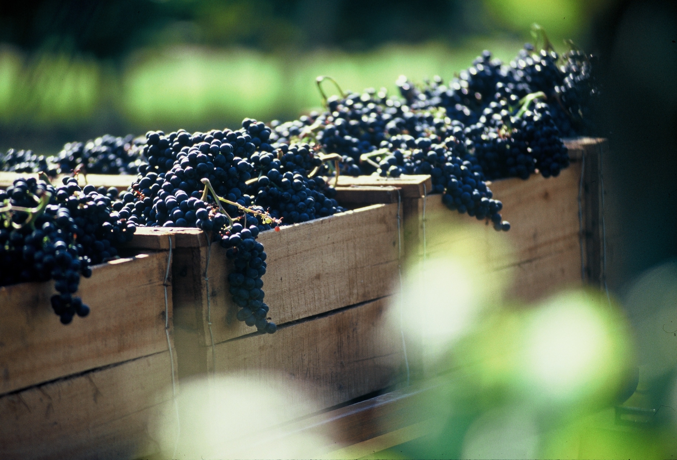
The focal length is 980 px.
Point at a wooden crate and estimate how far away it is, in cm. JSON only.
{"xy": [300, 301], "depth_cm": 111.9}
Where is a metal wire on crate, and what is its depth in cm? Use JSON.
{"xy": [400, 285], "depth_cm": 122.5}
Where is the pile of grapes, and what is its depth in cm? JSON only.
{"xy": [229, 198], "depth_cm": 110.0}
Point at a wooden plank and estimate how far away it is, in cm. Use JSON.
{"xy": [292, 271], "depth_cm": 110.7}
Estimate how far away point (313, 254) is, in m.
1.128
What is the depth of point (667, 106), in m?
1.321
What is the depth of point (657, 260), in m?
1.424
